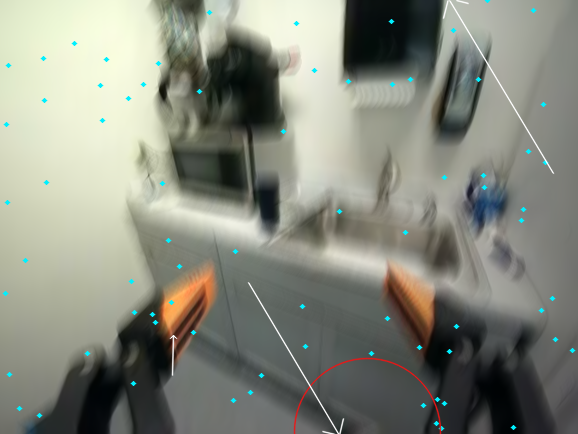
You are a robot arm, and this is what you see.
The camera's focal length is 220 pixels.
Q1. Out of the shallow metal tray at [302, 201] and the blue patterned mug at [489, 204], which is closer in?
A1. Of the shallow metal tray at [302, 201] and the blue patterned mug at [489, 204], the lower depth value goes to the blue patterned mug.

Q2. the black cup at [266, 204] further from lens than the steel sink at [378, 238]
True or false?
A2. False.

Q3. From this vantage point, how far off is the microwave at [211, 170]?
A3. The range from the camera to the microwave at [211, 170] is 34.9 in.

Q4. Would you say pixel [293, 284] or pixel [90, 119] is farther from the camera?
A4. Of pixel [293, 284] and pixel [90, 119], the more remote from the camera is pixel [90, 119].

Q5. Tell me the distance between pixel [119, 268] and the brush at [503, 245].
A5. The direct distance between pixel [119, 268] and the brush at [503, 245] works out to 59.0 in.

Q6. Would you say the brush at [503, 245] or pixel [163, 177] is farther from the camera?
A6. Comparing how far the brush at [503, 245] and pixel [163, 177] are from the camera, the farther is pixel [163, 177].

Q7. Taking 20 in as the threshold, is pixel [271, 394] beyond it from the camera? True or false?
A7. True.

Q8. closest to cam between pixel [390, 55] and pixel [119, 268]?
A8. Checking pixel [390, 55] against pixel [119, 268], the one with less depth is pixel [390, 55].

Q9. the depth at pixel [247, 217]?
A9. Pixel [247, 217] is at a depth of 33.6 in.

